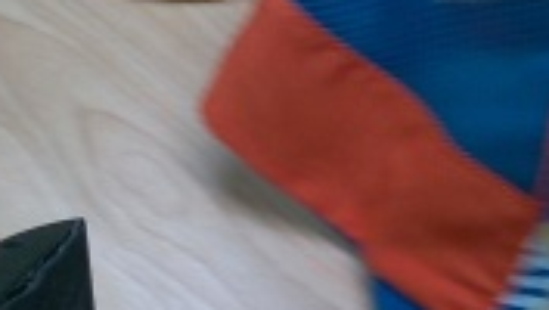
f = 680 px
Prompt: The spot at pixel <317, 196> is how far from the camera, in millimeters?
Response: Maybe 167 mm.

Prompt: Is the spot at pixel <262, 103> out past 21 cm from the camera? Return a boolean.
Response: false

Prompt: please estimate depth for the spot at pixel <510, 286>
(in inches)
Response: Approximately 5.3 in.

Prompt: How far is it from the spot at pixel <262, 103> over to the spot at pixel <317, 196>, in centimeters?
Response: Approximately 2.7 cm.

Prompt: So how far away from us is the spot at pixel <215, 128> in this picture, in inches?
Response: 6.5 in.

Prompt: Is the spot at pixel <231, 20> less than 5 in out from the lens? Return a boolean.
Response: false

